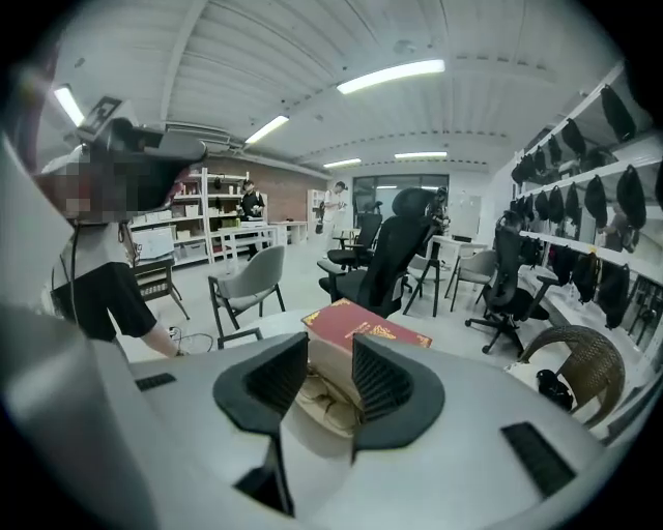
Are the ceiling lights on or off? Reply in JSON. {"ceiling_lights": "on"}
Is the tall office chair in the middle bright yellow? No, it's black
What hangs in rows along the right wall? Dark bags or similar black items
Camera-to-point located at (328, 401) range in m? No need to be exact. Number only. 0.2
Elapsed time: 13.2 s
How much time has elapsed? 13.2 seconds
